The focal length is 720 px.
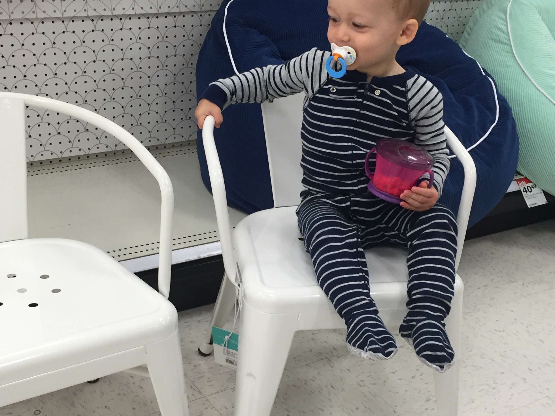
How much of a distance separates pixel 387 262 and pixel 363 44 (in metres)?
0.39

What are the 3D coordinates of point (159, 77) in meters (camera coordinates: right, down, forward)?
(-0.37, -0.41, 2.28)

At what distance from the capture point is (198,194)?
210cm

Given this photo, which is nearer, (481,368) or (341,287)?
(341,287)

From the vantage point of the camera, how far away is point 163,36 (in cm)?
224

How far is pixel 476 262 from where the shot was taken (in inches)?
90.7

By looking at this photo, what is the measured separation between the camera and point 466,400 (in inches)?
64.3

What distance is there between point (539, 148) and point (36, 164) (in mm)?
1572

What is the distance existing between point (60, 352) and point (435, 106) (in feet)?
2.50

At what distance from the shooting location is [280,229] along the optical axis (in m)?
1.40

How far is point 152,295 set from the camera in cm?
115

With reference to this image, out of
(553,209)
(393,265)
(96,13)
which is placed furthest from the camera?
(553,209)

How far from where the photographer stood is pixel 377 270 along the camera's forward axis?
130 centimetres

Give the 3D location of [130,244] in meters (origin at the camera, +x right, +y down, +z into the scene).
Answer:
(-0.37, 0.09, 1.79)

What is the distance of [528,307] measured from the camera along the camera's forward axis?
6.74 ft

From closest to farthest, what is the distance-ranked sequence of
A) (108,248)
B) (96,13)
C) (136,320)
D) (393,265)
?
(136,320) < (393,265) < (108,248) < (96,13)

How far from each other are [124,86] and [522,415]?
145 centimetres

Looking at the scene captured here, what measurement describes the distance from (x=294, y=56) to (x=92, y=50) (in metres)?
0.60

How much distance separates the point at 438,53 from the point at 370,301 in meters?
1.27

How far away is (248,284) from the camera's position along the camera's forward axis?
1.23 meters

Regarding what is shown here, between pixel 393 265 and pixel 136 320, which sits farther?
pixel 393 265

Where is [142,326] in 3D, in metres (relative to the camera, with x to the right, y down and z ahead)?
(-0.20, 0.18, 1.06)

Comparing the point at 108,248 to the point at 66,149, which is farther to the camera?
the point at 66,149
